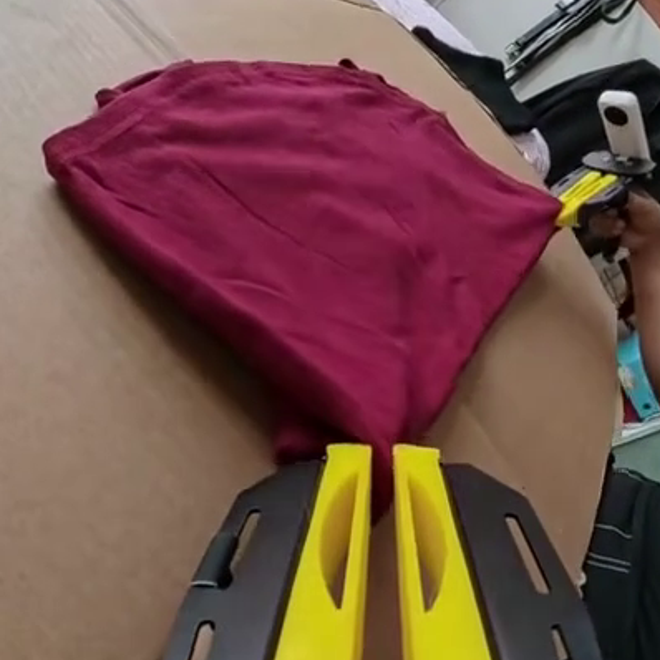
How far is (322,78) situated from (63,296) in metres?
0.47

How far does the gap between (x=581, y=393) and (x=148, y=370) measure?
1.963 feet

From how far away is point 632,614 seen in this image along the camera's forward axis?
0.39m

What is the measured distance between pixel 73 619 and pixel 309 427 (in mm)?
168

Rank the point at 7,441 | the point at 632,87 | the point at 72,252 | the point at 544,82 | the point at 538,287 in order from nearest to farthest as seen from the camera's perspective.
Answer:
1. the point at 7,441
2. the point at 72,252
3. the point at 538,287
4. the point at 632,87
5. the point at 544,82

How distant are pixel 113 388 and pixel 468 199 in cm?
53.1

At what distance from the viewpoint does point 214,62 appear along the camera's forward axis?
0.43m

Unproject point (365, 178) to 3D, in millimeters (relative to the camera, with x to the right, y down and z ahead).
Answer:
(35, -161, 489)

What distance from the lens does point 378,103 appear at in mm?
637

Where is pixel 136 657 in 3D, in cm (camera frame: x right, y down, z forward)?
(-9.2, 14.1, 16.6)

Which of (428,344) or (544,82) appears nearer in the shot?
(428,344)

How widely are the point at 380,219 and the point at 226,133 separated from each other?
0.16 meters

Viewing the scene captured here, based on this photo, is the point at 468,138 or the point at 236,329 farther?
the point at 468,138

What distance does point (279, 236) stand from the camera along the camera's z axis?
350 millimetres

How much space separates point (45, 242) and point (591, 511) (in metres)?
0.62

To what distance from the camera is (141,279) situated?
27.9cm

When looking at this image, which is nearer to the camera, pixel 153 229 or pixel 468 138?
pixel 153 229

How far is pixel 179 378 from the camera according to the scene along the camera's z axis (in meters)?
0.26

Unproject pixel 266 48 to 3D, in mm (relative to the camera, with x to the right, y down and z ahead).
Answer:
(-85, -362, 556)

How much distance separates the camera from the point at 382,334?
0.36 m

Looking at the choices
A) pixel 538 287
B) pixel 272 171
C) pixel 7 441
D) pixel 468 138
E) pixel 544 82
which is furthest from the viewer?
pixel 544 82

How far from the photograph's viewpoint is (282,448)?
0.26 m

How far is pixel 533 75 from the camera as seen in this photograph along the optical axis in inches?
97.42
